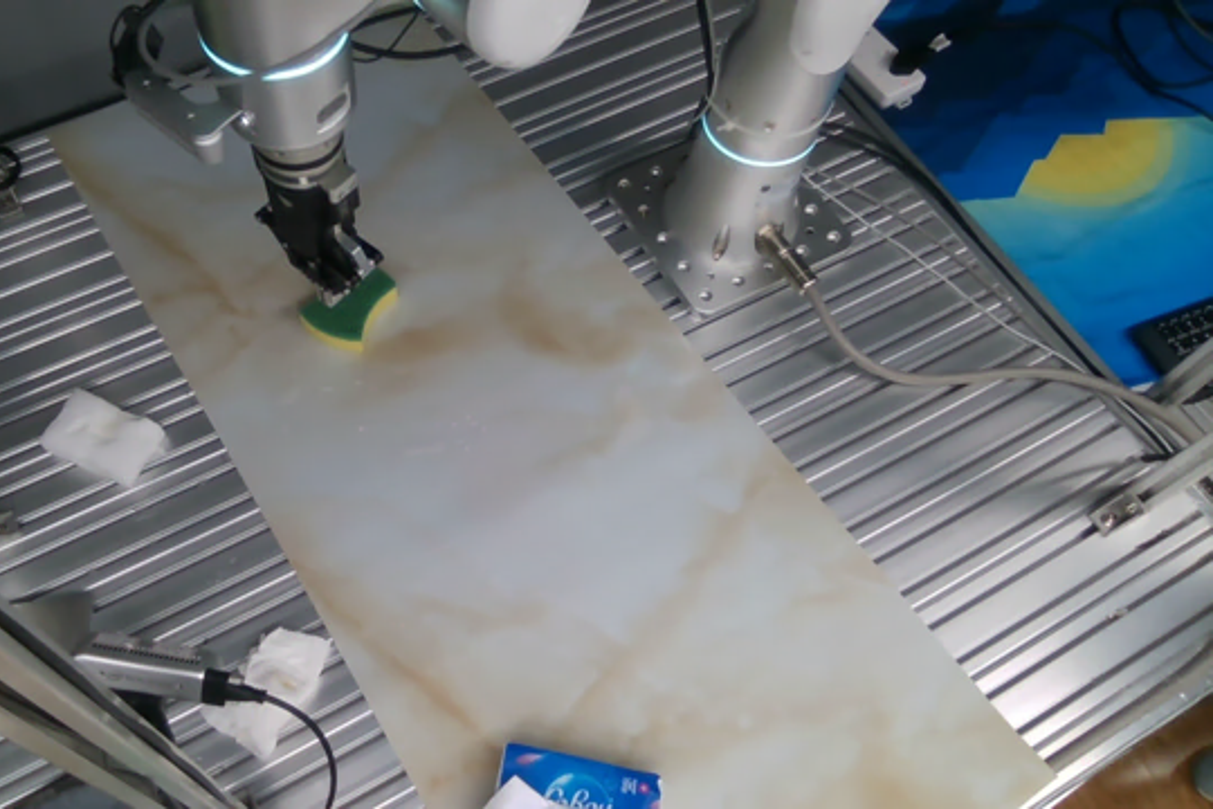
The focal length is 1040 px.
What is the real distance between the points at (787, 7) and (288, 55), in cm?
47.0
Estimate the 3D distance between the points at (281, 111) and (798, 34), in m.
0.48
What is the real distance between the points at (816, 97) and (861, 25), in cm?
8.5
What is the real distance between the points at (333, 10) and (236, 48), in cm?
6.7
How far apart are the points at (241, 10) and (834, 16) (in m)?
0.53
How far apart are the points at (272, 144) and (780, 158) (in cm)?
56.9
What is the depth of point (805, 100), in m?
1.00
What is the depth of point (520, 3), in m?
0.61
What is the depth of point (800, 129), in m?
1.04
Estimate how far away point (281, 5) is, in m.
0.64
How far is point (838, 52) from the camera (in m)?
0.95
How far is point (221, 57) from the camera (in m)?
0.68
